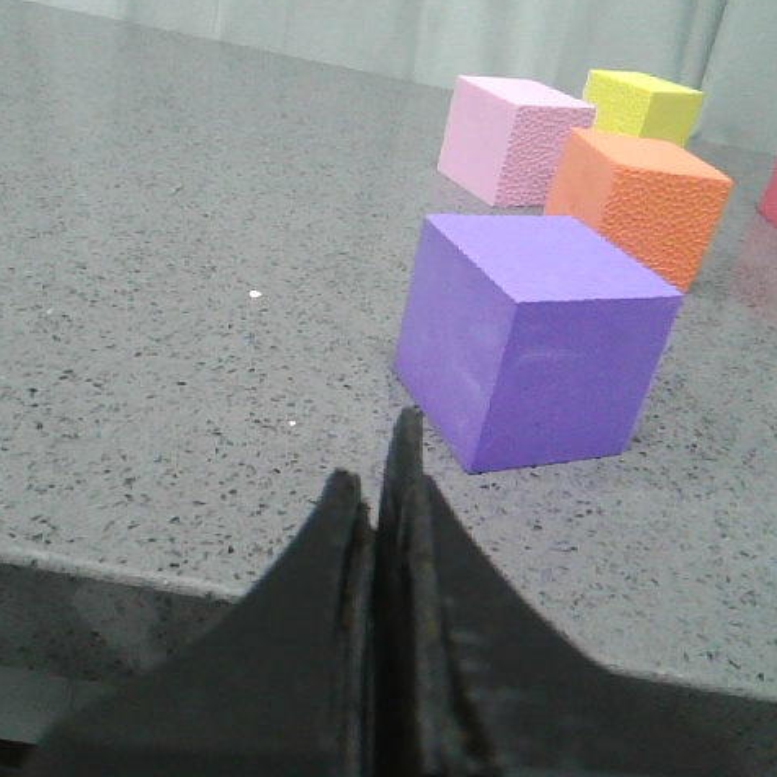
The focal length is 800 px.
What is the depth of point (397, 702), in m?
0.086
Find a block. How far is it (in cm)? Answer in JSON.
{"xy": [536, 328], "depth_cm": 22.2}
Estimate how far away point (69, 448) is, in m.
0.220
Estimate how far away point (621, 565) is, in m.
0.219
